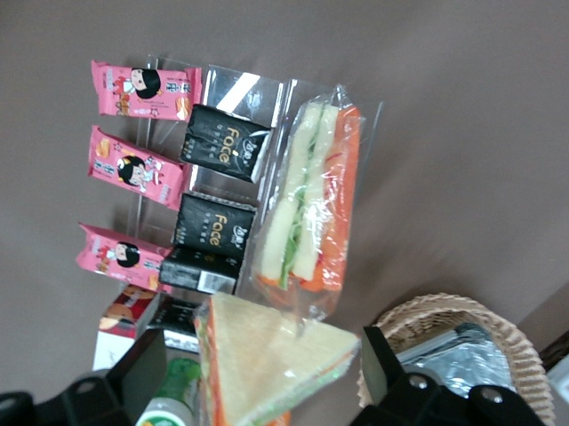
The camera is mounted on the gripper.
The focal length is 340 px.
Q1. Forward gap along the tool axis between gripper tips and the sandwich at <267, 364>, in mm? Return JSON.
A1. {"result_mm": 91}

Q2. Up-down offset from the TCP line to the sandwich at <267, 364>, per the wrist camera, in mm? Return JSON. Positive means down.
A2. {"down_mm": 72}

